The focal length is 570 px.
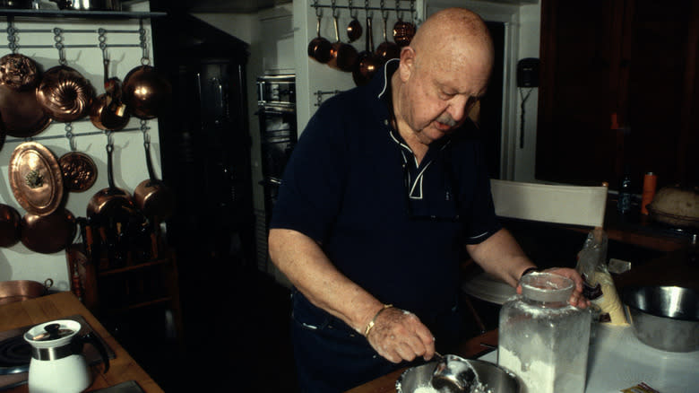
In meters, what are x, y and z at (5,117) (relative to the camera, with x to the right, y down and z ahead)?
(-1.70, -0.39, 2.82)

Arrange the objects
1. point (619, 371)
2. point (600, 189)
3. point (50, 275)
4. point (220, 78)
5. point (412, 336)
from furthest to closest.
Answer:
point (220, 78), point (50, 275), point (600, 189), point (619, 371), point (412, 336)

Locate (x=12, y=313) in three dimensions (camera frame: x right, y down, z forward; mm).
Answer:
(-1192, 413, 2014)

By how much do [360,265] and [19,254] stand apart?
239 centimetres

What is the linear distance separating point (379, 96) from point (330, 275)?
1.56ft

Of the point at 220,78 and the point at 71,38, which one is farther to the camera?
the point at 220,78

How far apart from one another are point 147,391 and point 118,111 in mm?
2049

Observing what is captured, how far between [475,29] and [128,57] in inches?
99.9

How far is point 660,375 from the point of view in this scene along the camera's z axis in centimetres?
121

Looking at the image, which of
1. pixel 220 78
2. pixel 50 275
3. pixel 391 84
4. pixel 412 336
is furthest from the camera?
pixel 220 78

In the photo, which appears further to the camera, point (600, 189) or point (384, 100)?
point (600, 189)

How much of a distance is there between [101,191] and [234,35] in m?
2.14

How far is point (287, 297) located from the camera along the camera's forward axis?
14.1 feet

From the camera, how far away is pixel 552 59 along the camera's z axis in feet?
13.4

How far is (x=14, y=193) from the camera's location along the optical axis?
2.89 metres

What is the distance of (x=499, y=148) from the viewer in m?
4.48

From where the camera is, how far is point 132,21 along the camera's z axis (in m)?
3.14

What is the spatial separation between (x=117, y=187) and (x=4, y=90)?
2.41ft

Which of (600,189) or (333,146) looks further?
(600,189)

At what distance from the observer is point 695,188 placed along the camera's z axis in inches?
103

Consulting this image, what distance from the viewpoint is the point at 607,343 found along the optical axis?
1.36 m

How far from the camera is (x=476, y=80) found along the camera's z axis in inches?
45.9

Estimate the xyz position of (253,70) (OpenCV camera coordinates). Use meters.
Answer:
(-0.82, -1.07, 4.84)
